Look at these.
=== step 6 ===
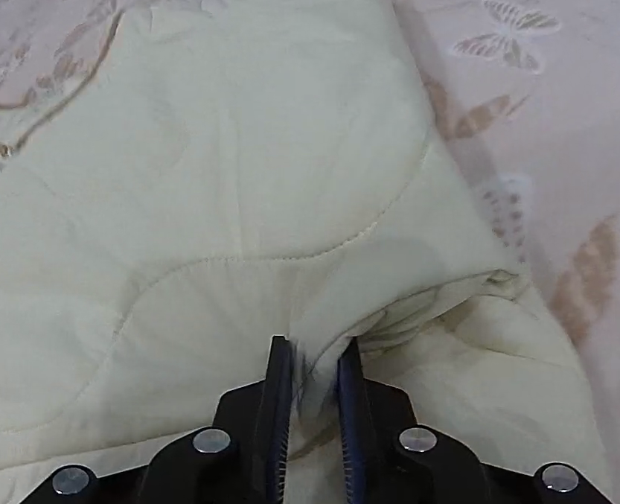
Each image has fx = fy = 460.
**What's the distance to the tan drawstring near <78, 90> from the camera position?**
About 280 mm from the camera.

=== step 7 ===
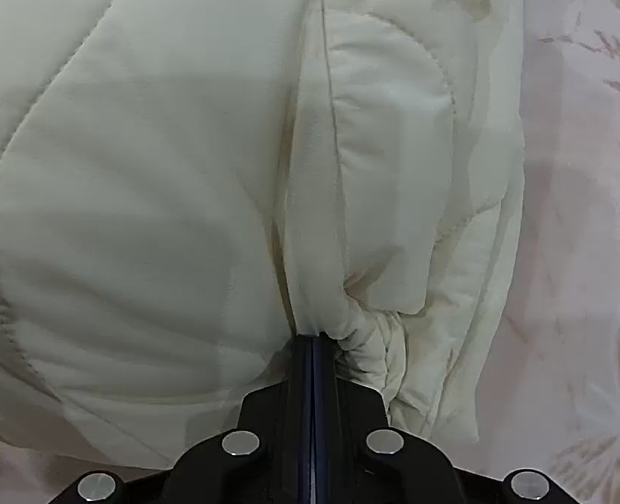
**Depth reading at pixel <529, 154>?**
It's about 165 mm away.

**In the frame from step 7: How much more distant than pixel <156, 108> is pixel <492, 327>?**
Around 39 mm, I think.

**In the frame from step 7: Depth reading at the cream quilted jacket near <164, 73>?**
That's 80 mm.

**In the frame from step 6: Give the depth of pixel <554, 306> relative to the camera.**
It's about 138 mm away.

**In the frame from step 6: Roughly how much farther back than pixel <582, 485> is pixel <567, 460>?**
37 mm farther.

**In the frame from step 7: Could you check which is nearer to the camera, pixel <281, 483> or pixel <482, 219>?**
The nearer one is pixel <281, 483>.

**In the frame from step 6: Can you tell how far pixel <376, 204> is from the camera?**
145 mm, roughly.

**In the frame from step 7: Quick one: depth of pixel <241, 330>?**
I'd estimate 102 mm.

